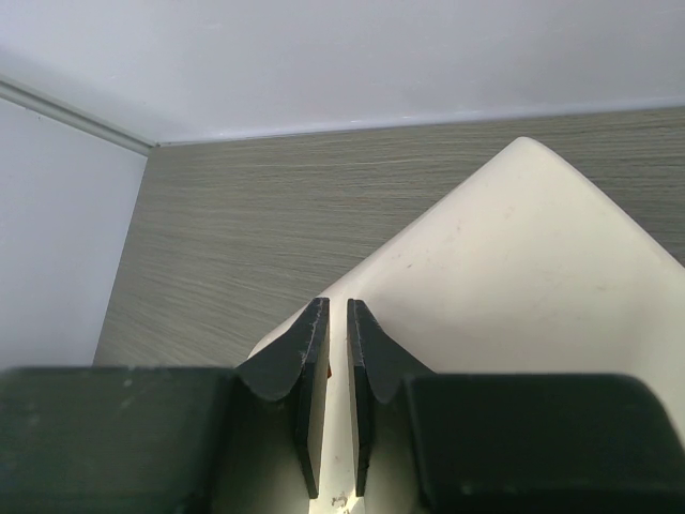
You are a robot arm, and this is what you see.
The distance between the lens and pixel x=41, y=180 is 70.6 centimeters.
The nearer to the camera, of pixel x=620, y=237 and pixel x=341, y=155, is pixel x=620, y=237.
Pixel x=439, y=127 appears at a camera distance of 42.7 centimeters.
The distance between the lens and pixel x=370, y=319 is 12.7 centimeters.
From the viewpoint of this photo, pixel x=454, y=239 is 17.2 centimeters away.
Measured from the camera, pixel x=333, y=442 is 14.3 centimeters away.
